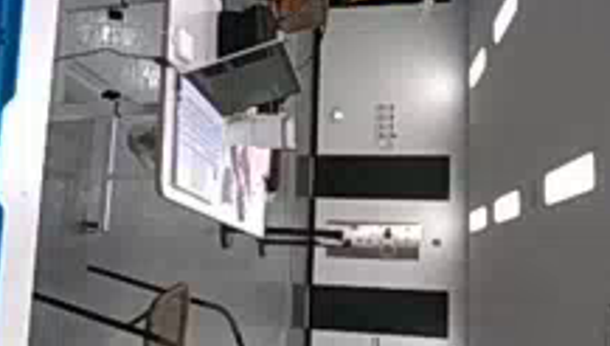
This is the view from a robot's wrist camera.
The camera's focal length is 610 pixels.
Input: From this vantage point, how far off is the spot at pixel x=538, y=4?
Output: about 636.6 centimeters
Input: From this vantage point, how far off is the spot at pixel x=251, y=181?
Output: about 202.0 centimeters
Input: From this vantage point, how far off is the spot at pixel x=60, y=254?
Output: about 216.1 centimeters
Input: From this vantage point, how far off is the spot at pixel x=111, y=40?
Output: about 261.9 centimeters
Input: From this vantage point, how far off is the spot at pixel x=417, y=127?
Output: about 896.7 centimeters
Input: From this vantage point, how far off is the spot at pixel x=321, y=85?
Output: about 897.7 centimeters
